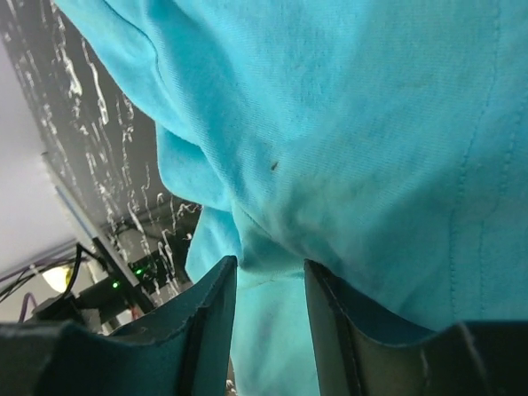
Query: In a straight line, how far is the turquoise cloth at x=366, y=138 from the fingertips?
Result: It measures 0.070 m.
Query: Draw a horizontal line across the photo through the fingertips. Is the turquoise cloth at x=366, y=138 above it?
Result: Yes.
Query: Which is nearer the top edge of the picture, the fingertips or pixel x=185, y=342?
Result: The fingertips are nearer the top of the picture than pixel x=185, y=342.
